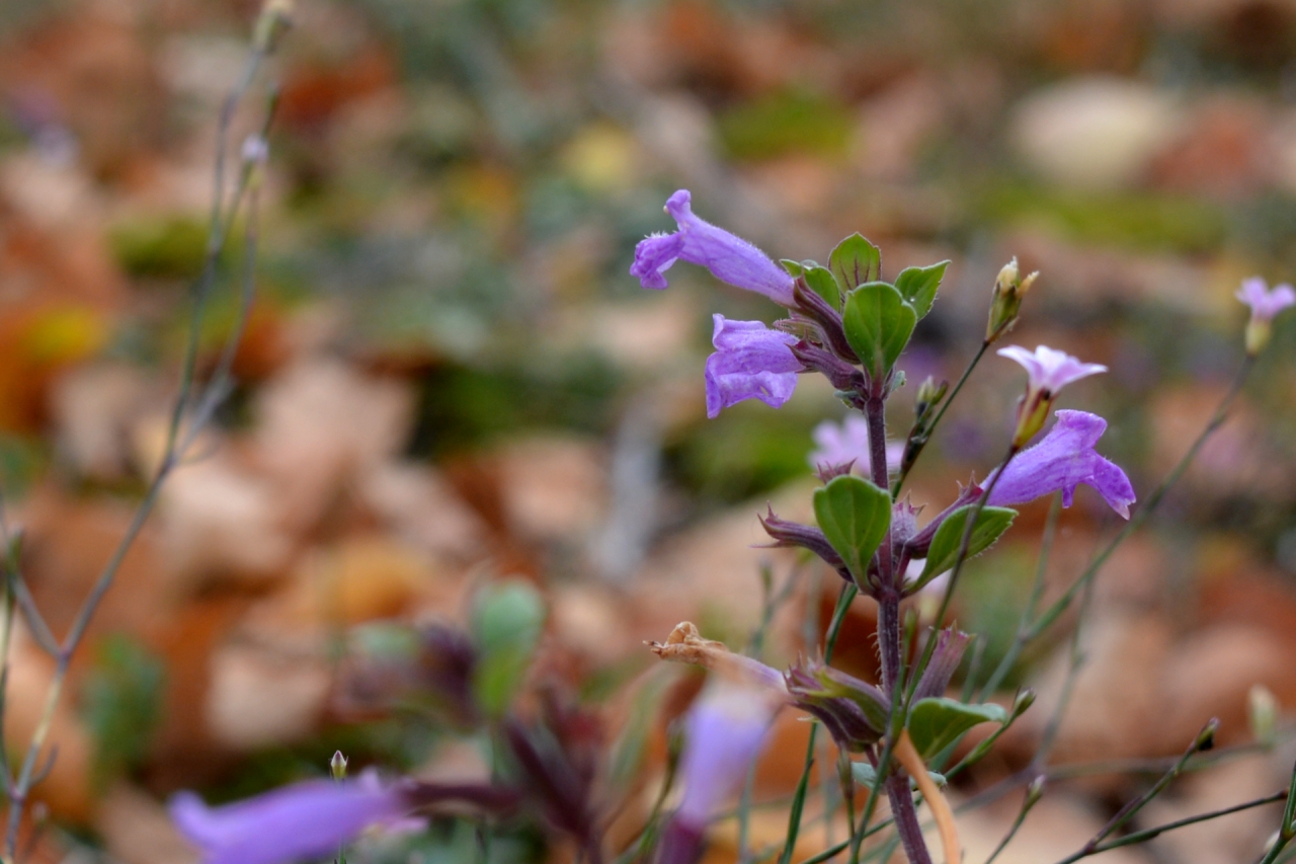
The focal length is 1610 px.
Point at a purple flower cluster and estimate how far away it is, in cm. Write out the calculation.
Location: (1064, 467)
Edges: (985, 479), (1119, 466)
Apparent span = sqrt((1119 - 985)^2 + (479 - 466)^2) = 135 px
Physical span ≈ 1.2 cm
Distance = focal length * physical span / apparent span = 1610 * 1.2 / 135 = 14.3 cm
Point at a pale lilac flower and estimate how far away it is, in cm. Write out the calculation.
Location: (709, 255)
Edges: (646, 238), (792, 281)
Apparent span = sqrt((792 - 646)^2 + (281 - 238)^2) = 152 px
Physical span ≈ 1.4 cm
Distance = focal length * physical span / apparent span = 1610 * 1.4 / 152 = 14.8 cm
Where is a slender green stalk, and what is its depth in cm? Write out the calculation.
Location: (1029, 605)
Edges: (982, 701), (1060, 495)
Apparent span = sqrt((1060 - 982)^2 + (701 - 495)^2) = 220 px
Physical span ≈ 2.6 cm
Distance = focal length * physical span / apparent span = 1610 * 2.6 / 220 = 19.0 cm
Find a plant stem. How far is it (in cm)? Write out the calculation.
Location: (939, 418)
Edges: (892, 498), (985, 341)
Apparent span = sqrt((985 - 892)^2 + (498 - 341)^2) = 182 px
Physical span ≈ 1.7 cm
Distance = focal length * physical span / apparent span = 1610 * 1.7 / 182 = 15.0 cm
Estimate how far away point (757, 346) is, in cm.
14.5
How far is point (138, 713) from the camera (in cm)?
25.0
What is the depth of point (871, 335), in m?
0.138
